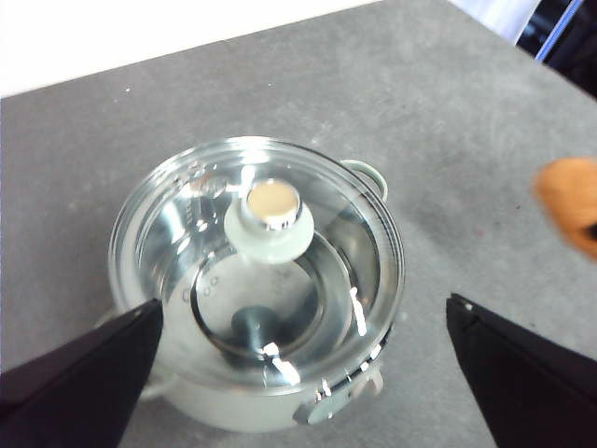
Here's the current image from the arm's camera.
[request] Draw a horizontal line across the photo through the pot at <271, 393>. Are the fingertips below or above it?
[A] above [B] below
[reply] [A]
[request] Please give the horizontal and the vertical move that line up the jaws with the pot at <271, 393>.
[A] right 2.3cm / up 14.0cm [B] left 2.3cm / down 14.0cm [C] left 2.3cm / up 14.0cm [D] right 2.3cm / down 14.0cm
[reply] [B]
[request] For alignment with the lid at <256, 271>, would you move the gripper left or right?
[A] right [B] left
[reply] [B]
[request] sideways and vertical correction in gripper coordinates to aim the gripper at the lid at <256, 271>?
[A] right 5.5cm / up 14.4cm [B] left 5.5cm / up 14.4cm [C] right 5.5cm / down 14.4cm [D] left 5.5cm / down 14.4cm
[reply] [D]
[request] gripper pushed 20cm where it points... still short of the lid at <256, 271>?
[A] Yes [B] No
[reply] [A]
